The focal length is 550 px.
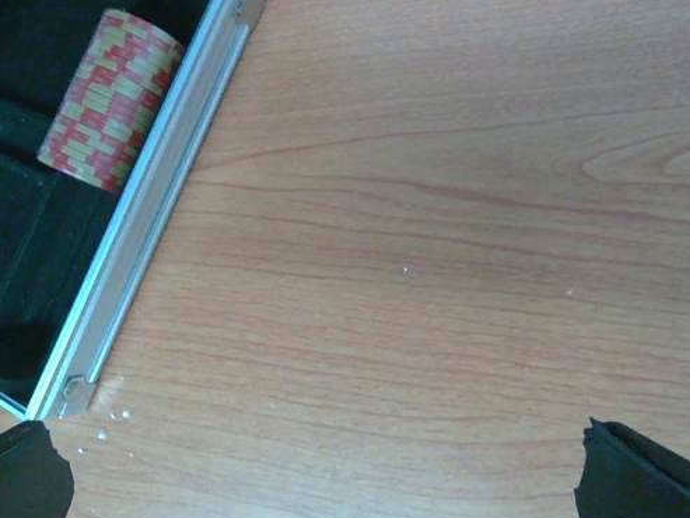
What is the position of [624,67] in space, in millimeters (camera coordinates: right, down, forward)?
(103, -70, 206)

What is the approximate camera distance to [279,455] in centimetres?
21.5

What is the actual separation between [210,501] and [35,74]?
0.221m

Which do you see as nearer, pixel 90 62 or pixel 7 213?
pixel 90 62

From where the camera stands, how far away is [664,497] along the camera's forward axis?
7.5 centimetres

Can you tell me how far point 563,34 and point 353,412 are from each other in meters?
0.166

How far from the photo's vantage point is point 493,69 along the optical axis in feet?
0.716

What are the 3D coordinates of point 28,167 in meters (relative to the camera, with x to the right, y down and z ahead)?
(-0.151, -0.044, 0.253)

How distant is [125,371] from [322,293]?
0.097 meters

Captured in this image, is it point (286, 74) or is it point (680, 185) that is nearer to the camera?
point (680, 185)

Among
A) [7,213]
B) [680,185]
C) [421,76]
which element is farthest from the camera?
[7,213]

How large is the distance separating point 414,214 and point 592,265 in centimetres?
6.6

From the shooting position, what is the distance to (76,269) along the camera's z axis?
24.4 centimetres

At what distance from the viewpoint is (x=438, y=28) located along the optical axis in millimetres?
226

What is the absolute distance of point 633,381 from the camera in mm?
189

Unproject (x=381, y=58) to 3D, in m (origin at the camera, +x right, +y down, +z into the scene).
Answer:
(0.015, -0.084, 0.230)

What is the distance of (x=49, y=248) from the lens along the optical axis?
0.247 metres

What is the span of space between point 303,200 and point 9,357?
0.141 metres

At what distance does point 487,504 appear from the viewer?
0.194 meters

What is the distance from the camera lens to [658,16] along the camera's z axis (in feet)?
0.676

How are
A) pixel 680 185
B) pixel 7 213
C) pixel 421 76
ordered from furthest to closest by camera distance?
pixel 7 213 > pixel 421 76 > pixel 680 185

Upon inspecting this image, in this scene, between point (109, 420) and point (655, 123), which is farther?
point (109, 420)

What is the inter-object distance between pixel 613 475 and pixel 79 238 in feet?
0.764
